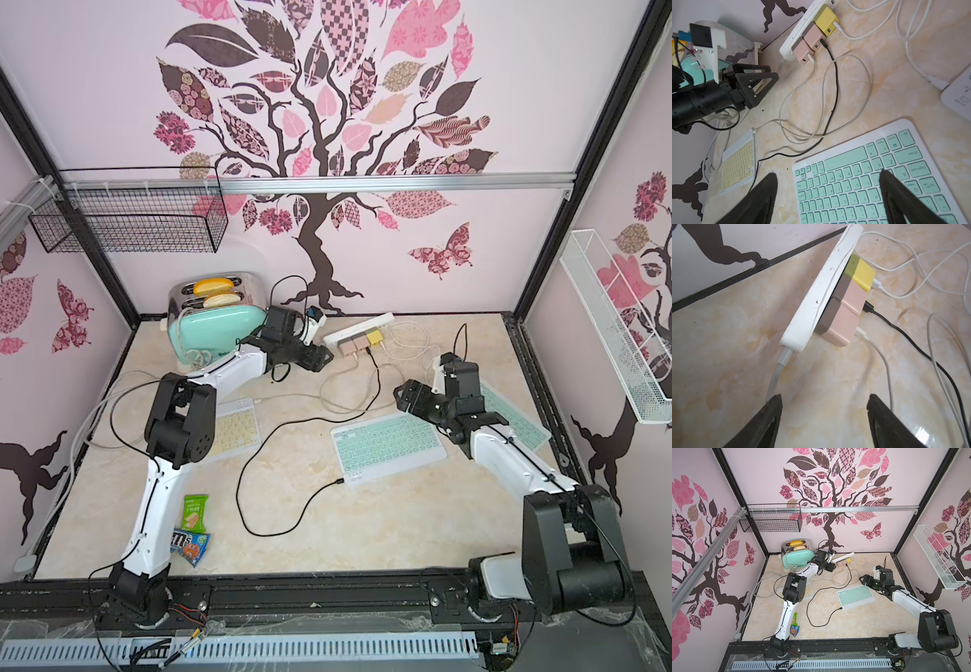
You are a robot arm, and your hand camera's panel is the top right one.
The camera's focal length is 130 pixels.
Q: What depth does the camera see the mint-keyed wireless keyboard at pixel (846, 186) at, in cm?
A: Roughly 21.0 centimeters.
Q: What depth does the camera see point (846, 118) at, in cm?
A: Roughly 23.7 centimeters.
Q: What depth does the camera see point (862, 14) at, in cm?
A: Roughly 25.4 centimeters.
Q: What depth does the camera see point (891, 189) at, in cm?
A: Roughly 8.5 centimeters.
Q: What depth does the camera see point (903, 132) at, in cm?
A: Roughly 17.3 centimeters.
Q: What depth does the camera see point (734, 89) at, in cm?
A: Roughly 25.7 centimeters.
